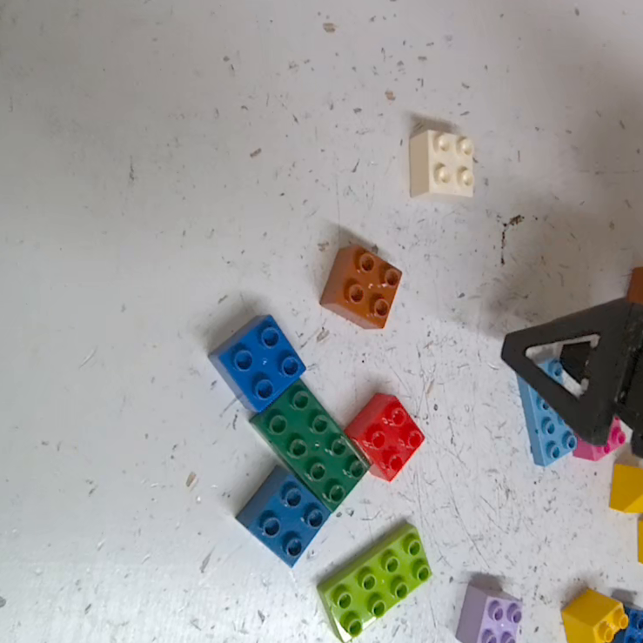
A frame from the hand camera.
Looking at the picture, what's the actual width of the blue brick seen at (259, 361)? Roughly 0.033m.
Check whether the width of the green long brick seen at (300, 431) is under 0.015m. No
What's the biggest dimension of the green long brick seen at (300, 431)? About 0.059m.
